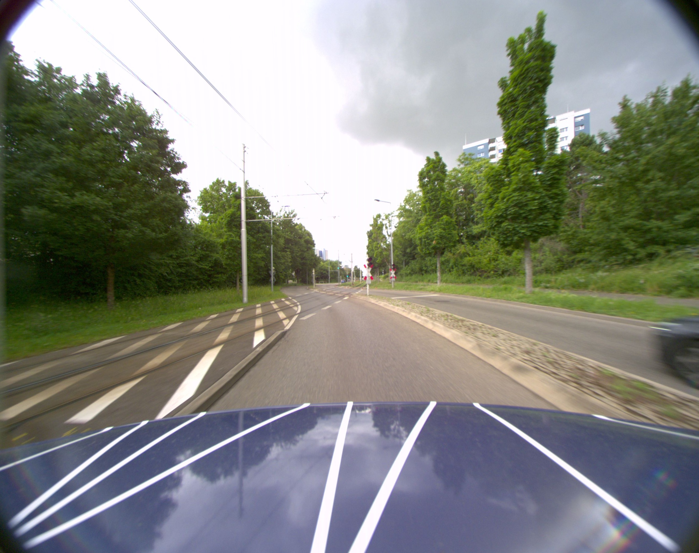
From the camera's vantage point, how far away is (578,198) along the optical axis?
30886mm

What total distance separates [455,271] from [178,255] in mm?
25967

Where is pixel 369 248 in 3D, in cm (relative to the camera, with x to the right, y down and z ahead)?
(327, -538, 4366)

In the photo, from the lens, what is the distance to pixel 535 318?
8.52m

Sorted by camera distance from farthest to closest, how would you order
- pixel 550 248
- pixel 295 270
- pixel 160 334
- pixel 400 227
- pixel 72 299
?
pixel 295 270 → pixel 400 227 → pixel 550 248 → pixel 72 299 → pixel 160 334

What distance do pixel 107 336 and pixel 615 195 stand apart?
23906 mm

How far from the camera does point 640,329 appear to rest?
6.27 m

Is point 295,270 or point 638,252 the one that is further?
point 295,270

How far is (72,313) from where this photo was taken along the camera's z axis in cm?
1096

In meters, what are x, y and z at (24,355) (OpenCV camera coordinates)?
(-7.52, 1.75, 5.65)

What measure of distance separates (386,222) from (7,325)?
31.7 m

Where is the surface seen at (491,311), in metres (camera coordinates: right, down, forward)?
(6.01, 1.35, 10.48)

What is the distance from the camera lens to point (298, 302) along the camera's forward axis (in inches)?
719

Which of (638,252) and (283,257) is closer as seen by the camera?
(638,252)

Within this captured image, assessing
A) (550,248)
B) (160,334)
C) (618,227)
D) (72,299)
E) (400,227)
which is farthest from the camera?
(400,227)

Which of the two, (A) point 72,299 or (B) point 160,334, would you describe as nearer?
(B) point 160,334

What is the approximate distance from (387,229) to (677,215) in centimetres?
2366

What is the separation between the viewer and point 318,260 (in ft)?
239

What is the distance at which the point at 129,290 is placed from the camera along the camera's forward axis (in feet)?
52.1

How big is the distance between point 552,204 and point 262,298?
64.4 feet

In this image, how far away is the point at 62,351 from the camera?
6049 mm

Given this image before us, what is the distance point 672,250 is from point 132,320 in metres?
24.9

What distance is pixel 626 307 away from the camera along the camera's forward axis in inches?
293
